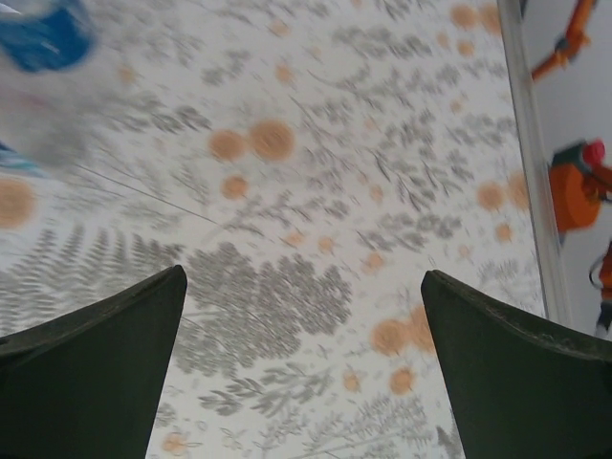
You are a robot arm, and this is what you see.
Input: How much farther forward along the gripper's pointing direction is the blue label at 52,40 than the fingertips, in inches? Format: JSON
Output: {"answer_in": 5.5}
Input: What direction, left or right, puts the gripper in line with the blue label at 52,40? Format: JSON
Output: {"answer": "left"}
